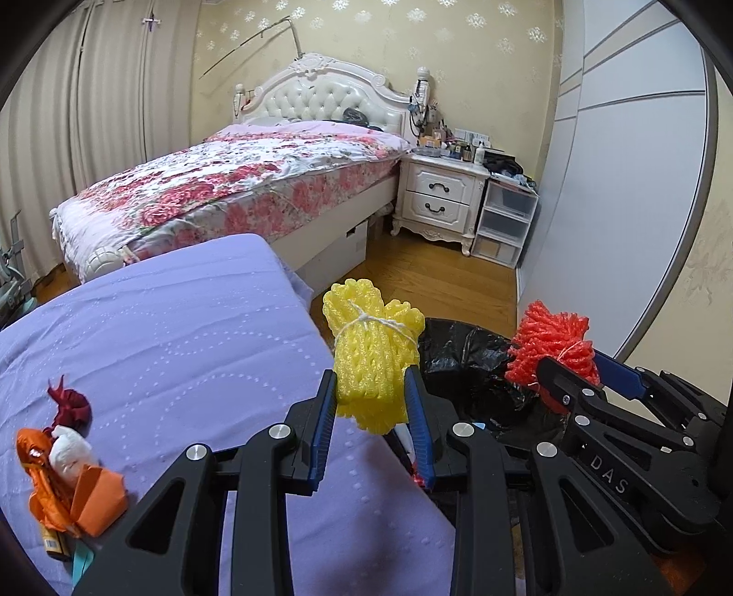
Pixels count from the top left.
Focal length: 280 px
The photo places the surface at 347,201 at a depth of 116.3 cm.
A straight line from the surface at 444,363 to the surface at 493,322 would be 100.9 cm long.
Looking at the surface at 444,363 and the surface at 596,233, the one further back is the surface at 596,233.
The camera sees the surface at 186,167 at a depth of 82.0 cm.
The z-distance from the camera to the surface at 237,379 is 18.5 cm.
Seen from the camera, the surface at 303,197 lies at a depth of 87.4 cm.
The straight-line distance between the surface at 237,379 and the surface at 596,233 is 81.8 cm.
